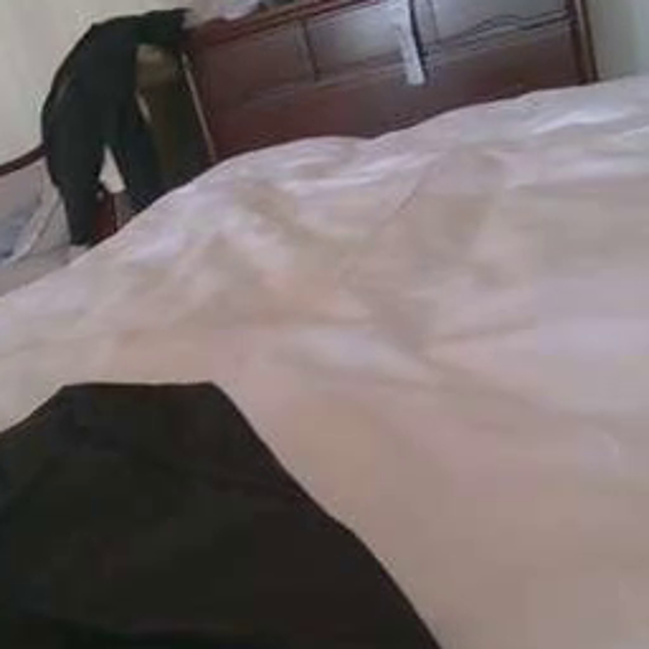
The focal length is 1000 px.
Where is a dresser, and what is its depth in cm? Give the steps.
Location: (282, 74)
Opposite edges: (197, 97), (583, 3)
Apparent size = sqrt((583 - 197)^2 + (97 - 3)^2) = 397 px
Actual size ≈ 113.4 cm
Distance from the camera = focal length * actual size / apparent size = 1000 * 113.4 / 397 = 285.6 cm
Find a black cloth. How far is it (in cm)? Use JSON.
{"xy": [89, 107], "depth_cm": 265.3}
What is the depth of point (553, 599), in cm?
28.4
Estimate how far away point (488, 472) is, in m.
0.37
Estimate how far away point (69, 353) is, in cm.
61.6
